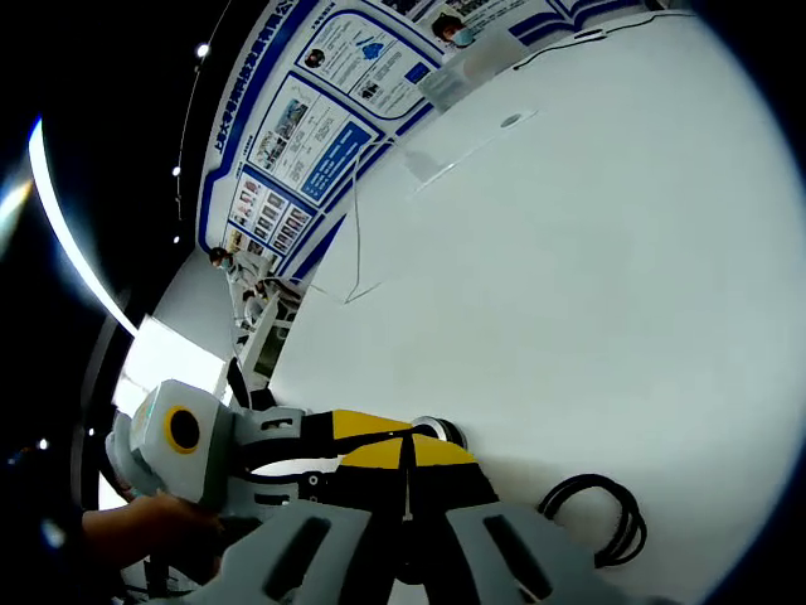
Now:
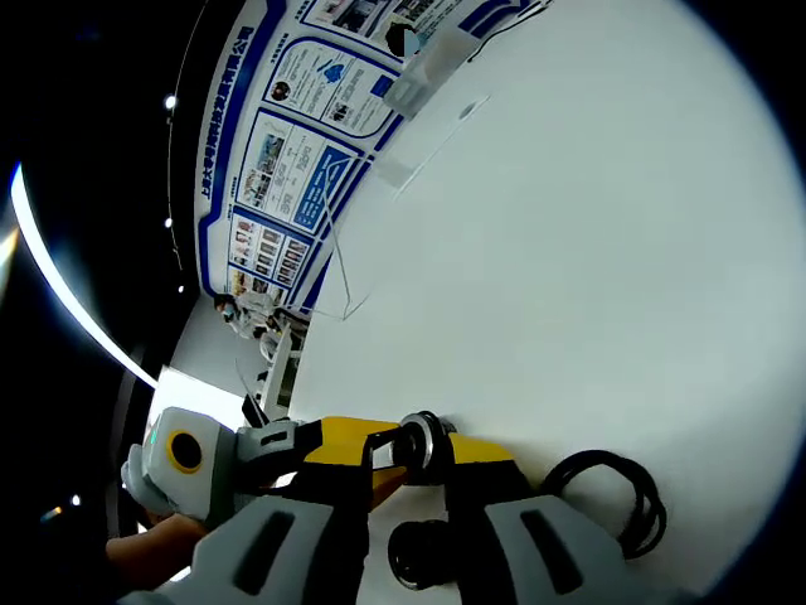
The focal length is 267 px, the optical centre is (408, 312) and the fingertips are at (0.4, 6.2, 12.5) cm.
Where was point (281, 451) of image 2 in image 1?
[284, 439]
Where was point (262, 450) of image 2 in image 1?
[262, 435]
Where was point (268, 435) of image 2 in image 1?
[270, 420]
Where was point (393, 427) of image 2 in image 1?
[406, 428]
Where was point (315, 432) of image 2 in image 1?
[324, 424]
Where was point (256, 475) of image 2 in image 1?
[251, 459]
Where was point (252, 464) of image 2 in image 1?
[249, 448]
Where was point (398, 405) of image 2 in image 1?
[397, 401]
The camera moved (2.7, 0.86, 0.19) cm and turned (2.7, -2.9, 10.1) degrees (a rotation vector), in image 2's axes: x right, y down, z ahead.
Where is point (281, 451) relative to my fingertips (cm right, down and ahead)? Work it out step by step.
In image 1: (284, 439)
Lens distortion: too large to triangulate
Depth ~ 13.9 cm
Right of the camera ~ -8.1 cm
Down from the camera ~ 8.9 cm
Offset = (right, down, depth) - fingertips = (-8.1, 8.9, 13.9) - (0.4, 6.2, 12.5) = (-8.5, 2.7, 1.4) cm
If I closed now, would that point be between the fingertips? no
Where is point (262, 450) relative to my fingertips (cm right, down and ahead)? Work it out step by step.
In image 1: (262, 435)
Lens distortion: too large to triangulate
Depth ~ 14.2 cm
Right of the camera ~ -9.8 cm
Down from the camera ~ 9.3 cm
Offset = (right, down, depth) - fingertips = (-9.8, 9.3, 14.2) - (0.4, 6.2, 12.5) = (-10.2, 3.1, 1.7) cm
If I closed now, would that point be between the fingertips? no
